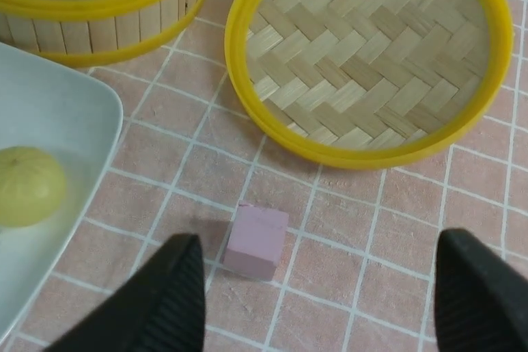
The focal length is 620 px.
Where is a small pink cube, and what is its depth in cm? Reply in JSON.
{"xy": [256, 240], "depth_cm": 39.2}
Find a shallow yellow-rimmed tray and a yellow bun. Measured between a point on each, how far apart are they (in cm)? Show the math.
Shallow yellow-rimmed tray: at (368, 41), depth ≈ 52.0 cm
Yellow bun: at (18, 186), depth ≈ 38.0 cm
Gap in the image plane ≈ 25.4 cm
Depth gap = 52.0 - 38.0 = 14.0 cm
Distance = √(gap in the image plane² + depth gap²) = √(25.4² + 14.0²) = 29.0 cm
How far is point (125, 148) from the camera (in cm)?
45.4
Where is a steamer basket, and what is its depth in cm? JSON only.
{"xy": [67, 7], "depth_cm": 43.6}
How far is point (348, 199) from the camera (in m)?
0.460
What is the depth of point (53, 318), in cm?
38.2
